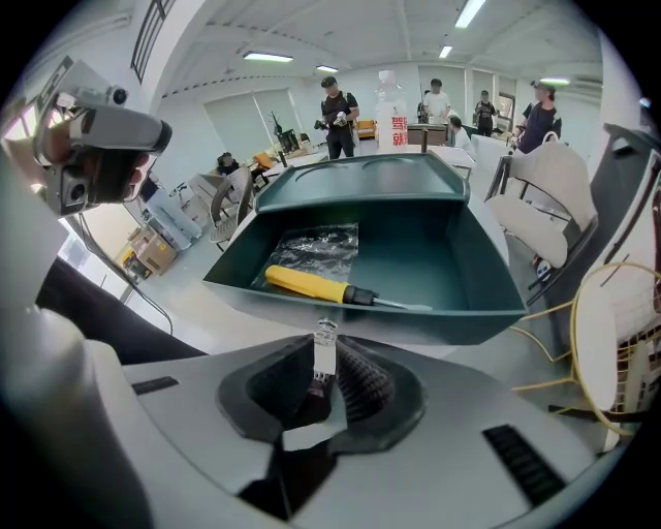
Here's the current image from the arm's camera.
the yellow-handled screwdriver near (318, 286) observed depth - 15 cm
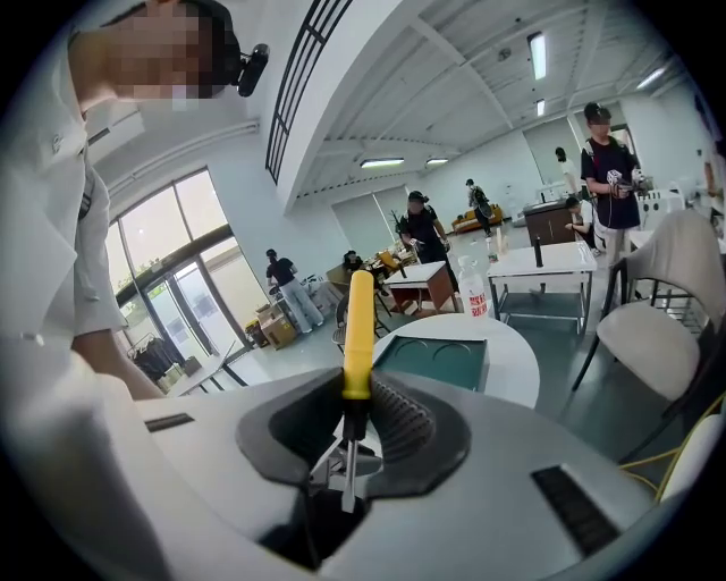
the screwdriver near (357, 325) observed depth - 12 cm
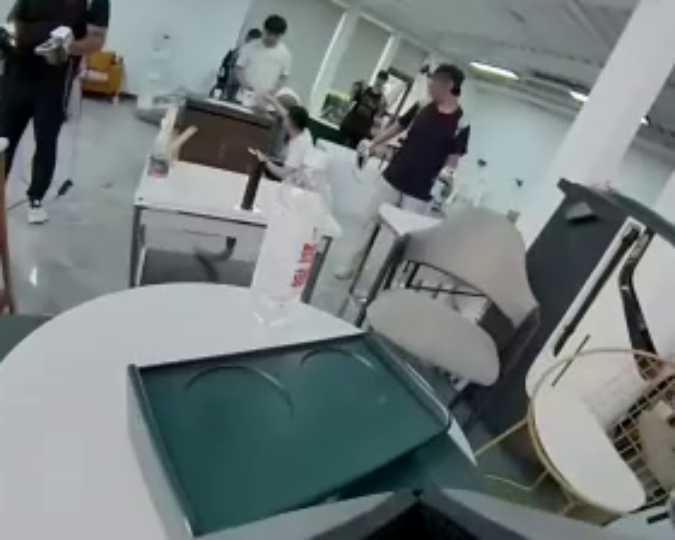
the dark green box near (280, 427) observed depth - 27 cm
